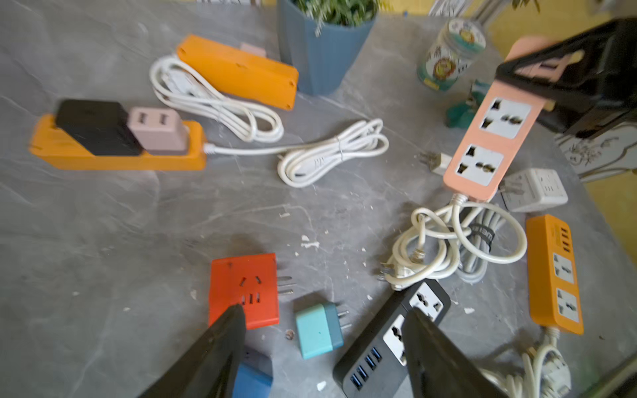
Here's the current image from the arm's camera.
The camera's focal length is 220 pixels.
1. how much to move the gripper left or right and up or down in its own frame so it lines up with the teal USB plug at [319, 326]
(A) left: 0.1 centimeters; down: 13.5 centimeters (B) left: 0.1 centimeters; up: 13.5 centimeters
(A) left: 0.1 centimeters; down: 13.5 centimeters
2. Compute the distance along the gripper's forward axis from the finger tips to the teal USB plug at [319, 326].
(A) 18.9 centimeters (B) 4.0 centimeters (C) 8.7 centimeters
(C) 8.7 centimeters
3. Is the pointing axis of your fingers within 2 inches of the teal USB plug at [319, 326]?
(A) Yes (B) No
(B) No
